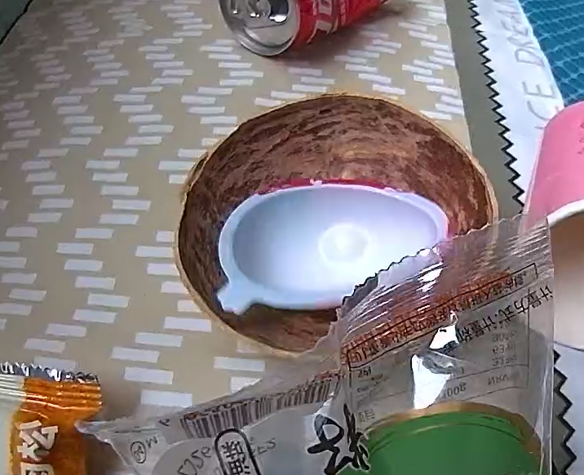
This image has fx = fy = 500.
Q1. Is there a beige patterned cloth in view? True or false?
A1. True.

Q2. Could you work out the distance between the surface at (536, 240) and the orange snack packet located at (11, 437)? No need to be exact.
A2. Approx. 137 mm.

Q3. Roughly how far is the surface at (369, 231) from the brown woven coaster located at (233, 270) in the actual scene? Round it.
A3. No brown woven coaster in this image.

